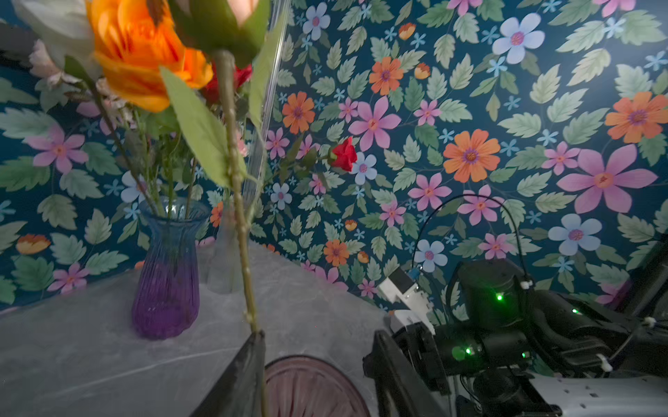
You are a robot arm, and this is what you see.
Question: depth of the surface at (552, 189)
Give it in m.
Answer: 0.524 m

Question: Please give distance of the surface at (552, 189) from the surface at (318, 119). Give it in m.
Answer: 0.611 m

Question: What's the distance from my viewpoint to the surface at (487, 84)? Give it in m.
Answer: 0.539 m

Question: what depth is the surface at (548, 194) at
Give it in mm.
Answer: 528 mm

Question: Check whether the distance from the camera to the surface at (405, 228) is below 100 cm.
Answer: yes

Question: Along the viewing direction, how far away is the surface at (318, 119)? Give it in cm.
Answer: 72.5 cm

